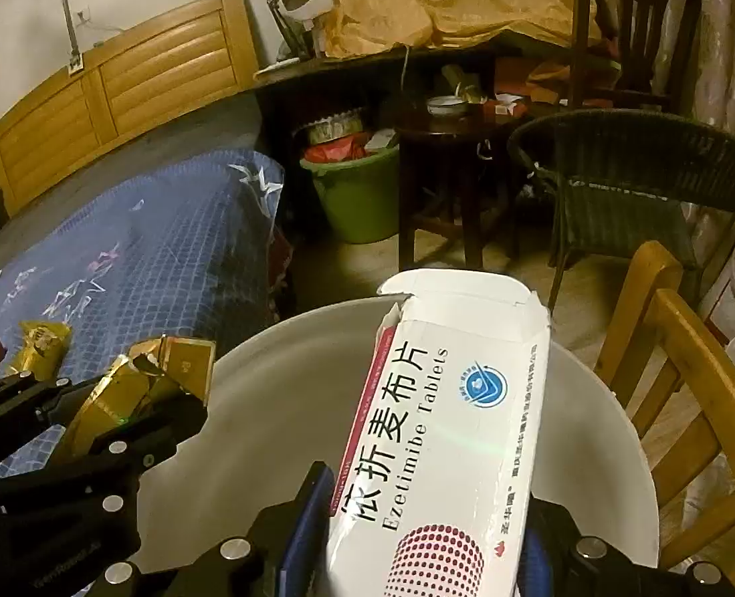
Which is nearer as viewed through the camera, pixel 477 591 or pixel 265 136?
pixel 477 591

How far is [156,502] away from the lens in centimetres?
19.4

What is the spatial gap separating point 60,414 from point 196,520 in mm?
130

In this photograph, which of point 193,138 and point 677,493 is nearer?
point 677,493

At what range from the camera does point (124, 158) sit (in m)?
1.32

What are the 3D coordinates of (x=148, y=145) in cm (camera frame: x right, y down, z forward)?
(-86.7, -62.7, 137.5)

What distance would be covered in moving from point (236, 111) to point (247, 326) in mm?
1236

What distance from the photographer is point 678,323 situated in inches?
8.59

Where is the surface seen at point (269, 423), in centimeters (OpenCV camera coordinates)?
(-6.5, 7.9, 25.2)

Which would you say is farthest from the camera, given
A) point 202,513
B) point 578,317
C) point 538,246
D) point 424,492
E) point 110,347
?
point 538,246

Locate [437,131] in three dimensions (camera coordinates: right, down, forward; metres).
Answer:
(0.168, -0.437, 0.992)

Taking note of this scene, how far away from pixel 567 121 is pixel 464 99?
25.88 inches

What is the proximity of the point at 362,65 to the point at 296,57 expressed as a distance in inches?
25.68

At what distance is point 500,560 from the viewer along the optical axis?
0.245ft

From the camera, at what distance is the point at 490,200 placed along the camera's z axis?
1.28m

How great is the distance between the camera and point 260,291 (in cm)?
47.9

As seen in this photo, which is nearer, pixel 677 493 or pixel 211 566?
pixel 211 566

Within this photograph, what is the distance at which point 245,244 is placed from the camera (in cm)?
52.0

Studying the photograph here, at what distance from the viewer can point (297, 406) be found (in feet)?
0.84

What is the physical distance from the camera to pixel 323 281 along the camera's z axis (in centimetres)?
137.3

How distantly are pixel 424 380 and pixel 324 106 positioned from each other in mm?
1452

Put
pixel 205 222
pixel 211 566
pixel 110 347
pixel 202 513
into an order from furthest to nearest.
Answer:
pixel 205 222 > pixel 110 347 > pixel 202 513 > pixel 211 566

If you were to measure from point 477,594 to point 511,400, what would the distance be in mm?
51
